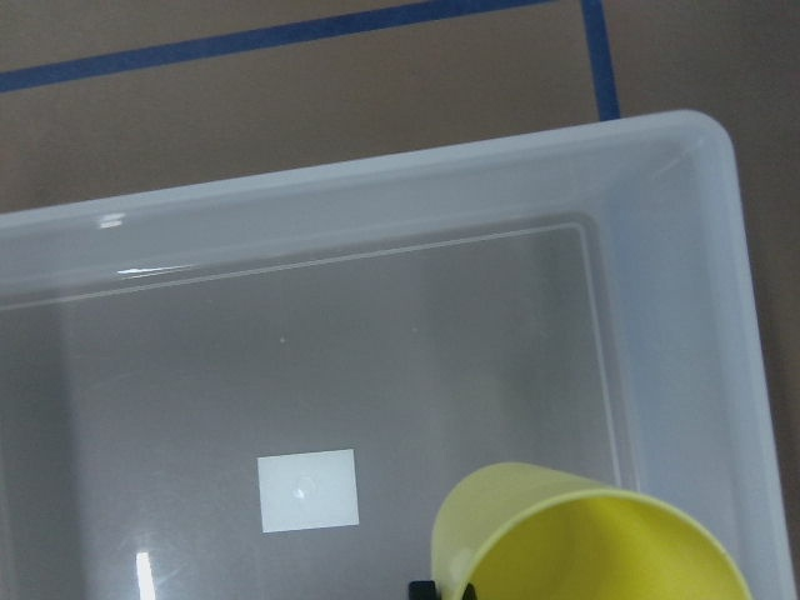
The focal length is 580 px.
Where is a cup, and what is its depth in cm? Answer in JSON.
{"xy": [589, 545], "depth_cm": 21.1}
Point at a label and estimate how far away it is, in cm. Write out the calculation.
Location: (308, 491)
Edges: (260, 495), (356, 487)
Size in pixels = sqrt((356 - 260)**2 + (495 - 487)**2) = 96 px
Real size ~ 4.4 cm
Distance from the camera = focal length * real size / size in pixels = 580 * 4.4 / 96 = 26.6 cm
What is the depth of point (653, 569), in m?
0.191
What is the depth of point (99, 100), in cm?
27.1
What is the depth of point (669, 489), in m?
0.247
